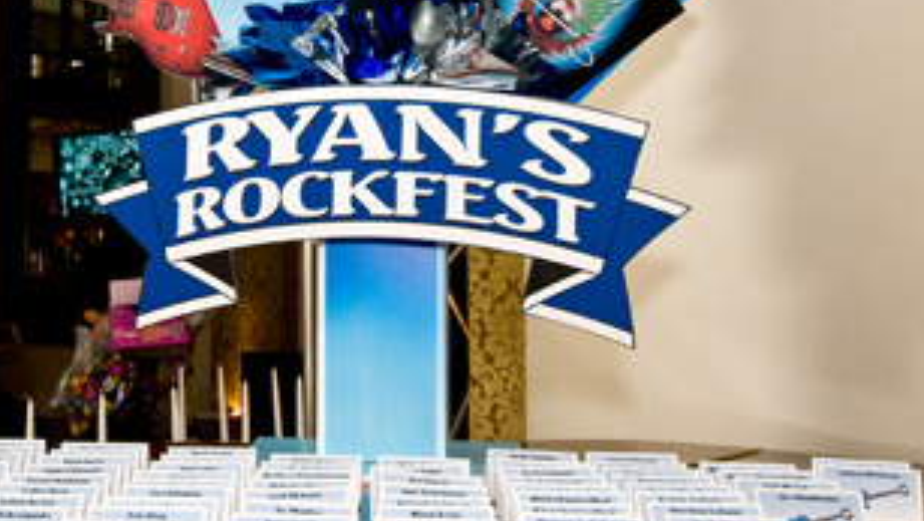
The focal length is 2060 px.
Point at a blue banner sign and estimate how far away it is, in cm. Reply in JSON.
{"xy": [392, 191], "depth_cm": 172.9}
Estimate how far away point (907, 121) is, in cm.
209.3
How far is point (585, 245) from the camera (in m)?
1.711
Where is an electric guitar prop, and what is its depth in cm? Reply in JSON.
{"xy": [127, 4], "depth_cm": 194.7}
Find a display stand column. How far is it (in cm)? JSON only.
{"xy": [383, 350], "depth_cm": 179.7}
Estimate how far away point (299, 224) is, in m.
1.742
